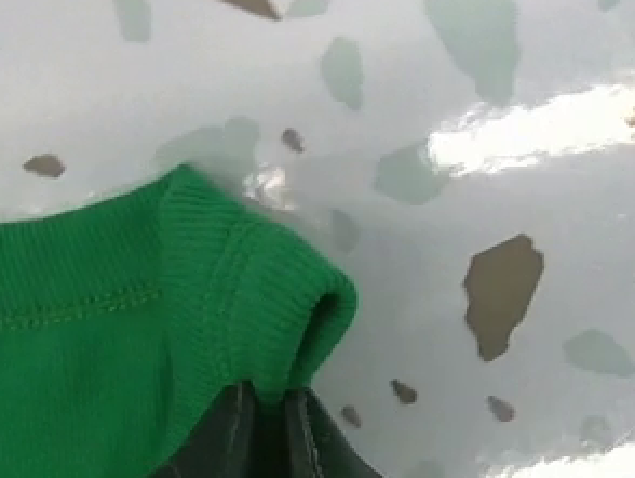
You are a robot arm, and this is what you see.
1. Please tell me the depth of point (396, 122) as seen from the camera. (in centimetres) Reply in plain English.
Maybe 16.8 cm.
2. Now find how far point (616, 375) is from point (372, 325). (in centimetres) Reply in plain English.
Straight line: 4.9 cm.
3. Judging from the image, how far is point (333, 44) from point (396, 122) (centimetres)? Reply in plain English.
1.9 cm
4. Find the distance between point (456, 94) and the camera. (in centimetres) Reply in plain English.
Its depth is about 16.7 cm.
5. Find the real distance, not the image one, between point (456, 94) and point (48, 150). (in centimetres) Reply in plain English.
My estimate is 8.2 cm.
